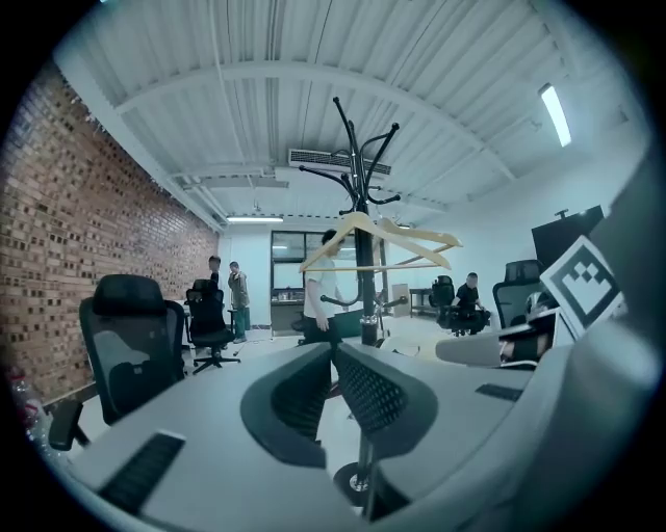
depth check: the spot at x=251, y=277 vs the spot at x=314, y=238, which is farther
Reply in plain English.
Answer: Out of the spot at x=251, y=277 and the spot at x=314, y=238, the one further from the camera is the spot at x=314, y=238.
What's the z-distance of the stand from the camera, in metres? Reply in plain English.
Answer: The distance from the camera to the stand is 0.61m.
the depth at the spot at x=454, y=207, in metres? Reply in plain English.
Answer: The distance from the camera to the spot at x=454, y=207 is 4.79m.
